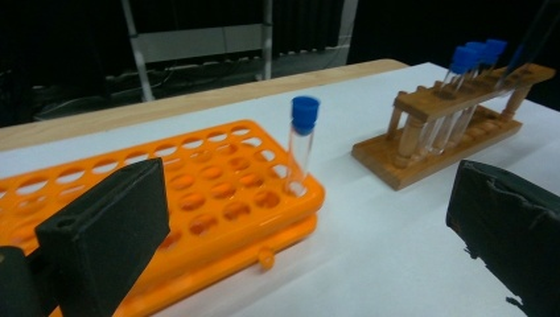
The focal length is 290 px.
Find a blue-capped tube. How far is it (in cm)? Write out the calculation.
Pixel: (305, 103)
Endpoints: (290, 145), (311, 147)
Size in pixels = √((311 − 290)² + (147 − 145)²) = 21 px
Actual size ≈ 1.3 cm
Depth = focal length × actual size / size in pixels = 290 × 1.3 / 21 = 18.0 cm
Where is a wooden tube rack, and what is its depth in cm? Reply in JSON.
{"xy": [387, 152], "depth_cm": 30.6}
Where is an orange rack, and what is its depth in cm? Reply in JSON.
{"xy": [238, 219], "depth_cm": 18.4}
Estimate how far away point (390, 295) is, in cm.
19.7
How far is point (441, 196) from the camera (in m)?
0.278
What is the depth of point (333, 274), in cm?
20.8
